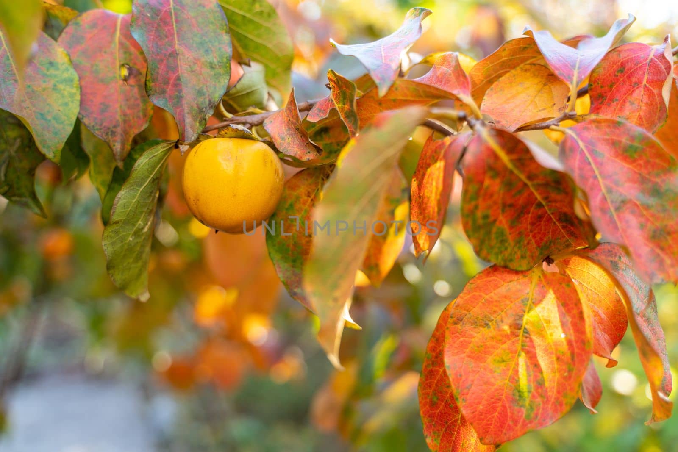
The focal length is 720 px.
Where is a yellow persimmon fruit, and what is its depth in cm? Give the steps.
Position in the image: (232, 183)
Endpoints: (182, 181), (281, 186)
Size in the image = sqrt((281 - 182)^2 + (186 - 181)^2) = 99 px
Real size ≈ 5.9 cm
Distance = focal length * real size / size in the image = 720 * 5.9 / 99 = 42.9 cm
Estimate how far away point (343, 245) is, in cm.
33.8
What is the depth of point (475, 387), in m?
0.387
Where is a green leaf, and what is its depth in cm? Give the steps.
Position in the image: (352, 206)
Endpoints: (328, 357), (387, 113)
Size in the image = sqrt((387 - 328)^2 + (357 - 113)^2) = 251 px
Real size ≈ 11.9 cm
Distance = focal length * real size / size in the image = 720 * 11.9 / 251 = 34.1 cm
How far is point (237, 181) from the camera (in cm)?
42.3
